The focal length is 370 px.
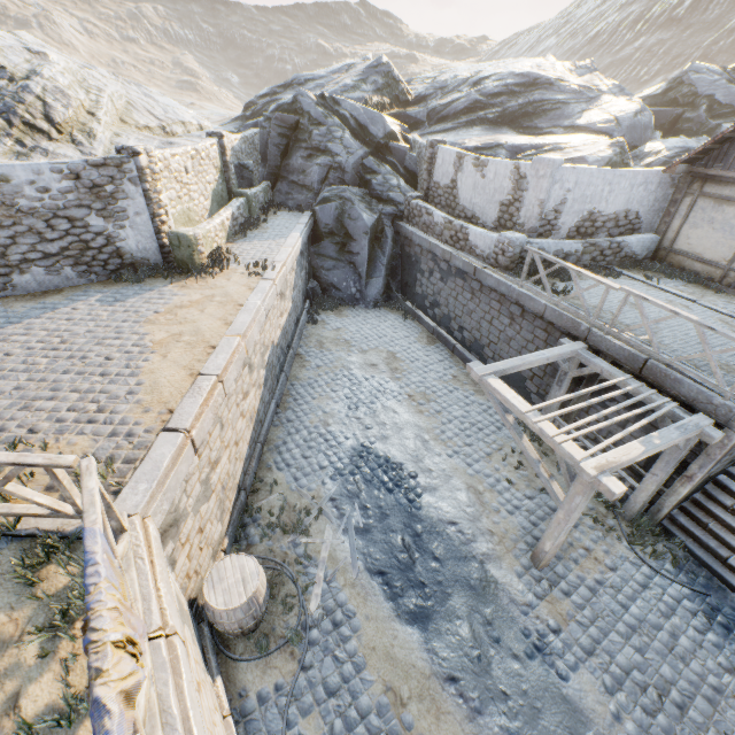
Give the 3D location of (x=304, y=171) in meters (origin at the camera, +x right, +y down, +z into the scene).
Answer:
(-2.95, -9.22, 17.30)

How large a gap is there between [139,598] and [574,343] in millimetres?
9407

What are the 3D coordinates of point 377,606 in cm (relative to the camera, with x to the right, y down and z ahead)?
(18, 447, 687)

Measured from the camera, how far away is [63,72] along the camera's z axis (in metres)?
15.6

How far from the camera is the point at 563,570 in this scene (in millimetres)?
7543

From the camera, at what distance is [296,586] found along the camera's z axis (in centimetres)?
702

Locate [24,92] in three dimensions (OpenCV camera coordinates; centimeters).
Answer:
(-1248, -1001, 1338)

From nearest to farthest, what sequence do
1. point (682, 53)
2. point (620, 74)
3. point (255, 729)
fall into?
1. point (255, 729)
2. point (682, 53)
3. point (620, 74)

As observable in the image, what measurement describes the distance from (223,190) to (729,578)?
1902cm

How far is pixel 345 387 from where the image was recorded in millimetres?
12109

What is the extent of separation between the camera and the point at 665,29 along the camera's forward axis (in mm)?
71125

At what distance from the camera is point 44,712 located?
3152 millimetres

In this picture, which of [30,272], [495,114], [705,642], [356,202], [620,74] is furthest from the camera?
[620,74]

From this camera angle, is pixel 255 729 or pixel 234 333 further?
pixel 234 333

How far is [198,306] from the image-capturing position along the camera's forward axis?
30.6 feet

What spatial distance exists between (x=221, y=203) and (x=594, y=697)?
17.7 meters

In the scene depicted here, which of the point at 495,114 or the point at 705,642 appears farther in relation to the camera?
the point at 495,114

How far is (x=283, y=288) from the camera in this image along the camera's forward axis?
11781 millimetres

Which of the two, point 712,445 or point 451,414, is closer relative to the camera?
point 712,445

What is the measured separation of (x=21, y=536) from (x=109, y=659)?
3.02 meters

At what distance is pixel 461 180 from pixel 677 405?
10.8 metres

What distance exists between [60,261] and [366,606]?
36.6ft

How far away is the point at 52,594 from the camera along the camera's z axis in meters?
3.89
